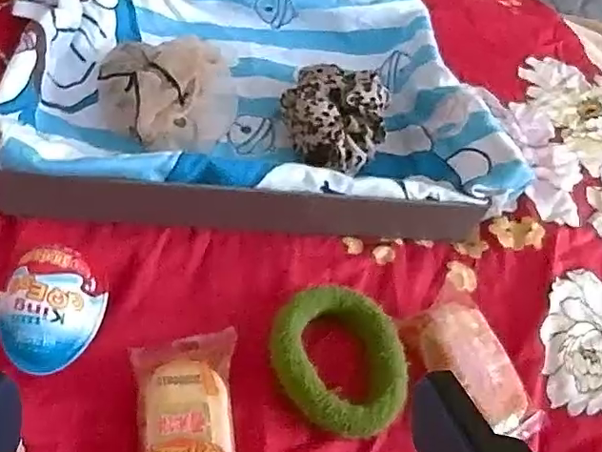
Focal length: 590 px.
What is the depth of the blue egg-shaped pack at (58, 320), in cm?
25.8
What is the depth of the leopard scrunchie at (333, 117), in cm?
35.4
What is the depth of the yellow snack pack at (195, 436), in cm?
23.9
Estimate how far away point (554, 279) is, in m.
0.310
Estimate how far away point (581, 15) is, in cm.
64.7
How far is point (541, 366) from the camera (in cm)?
27.6
